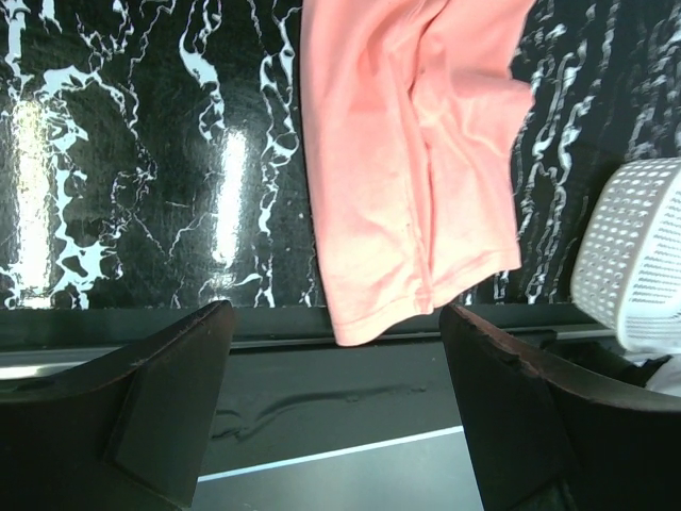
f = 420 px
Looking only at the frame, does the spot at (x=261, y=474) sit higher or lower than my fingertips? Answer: lower
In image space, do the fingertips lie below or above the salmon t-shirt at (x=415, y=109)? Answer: below
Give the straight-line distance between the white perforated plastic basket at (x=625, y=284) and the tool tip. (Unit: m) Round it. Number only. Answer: 0.42
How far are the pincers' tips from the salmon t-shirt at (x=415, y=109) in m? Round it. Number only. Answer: 0.26
